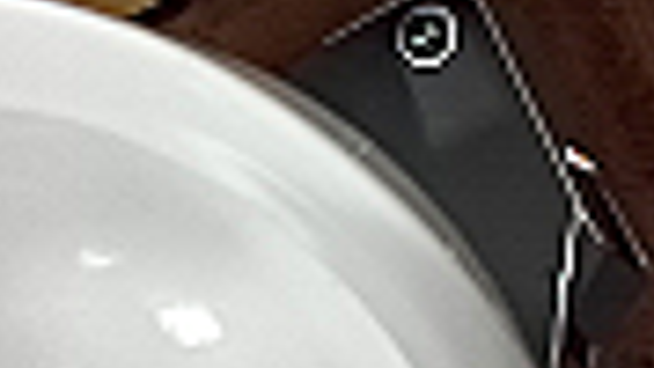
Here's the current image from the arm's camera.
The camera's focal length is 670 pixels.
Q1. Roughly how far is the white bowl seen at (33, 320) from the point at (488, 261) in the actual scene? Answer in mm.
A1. They're about 402 mm apart.

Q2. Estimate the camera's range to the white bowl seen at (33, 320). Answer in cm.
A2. That's 17.8 cm.

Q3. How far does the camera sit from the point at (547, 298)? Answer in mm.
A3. Maybe 501 mm.

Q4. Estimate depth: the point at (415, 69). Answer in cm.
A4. Its depth is about 57.0 cm.

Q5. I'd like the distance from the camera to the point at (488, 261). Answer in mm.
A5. The depth is 523 mm.

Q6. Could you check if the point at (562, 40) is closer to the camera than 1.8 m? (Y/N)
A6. Y

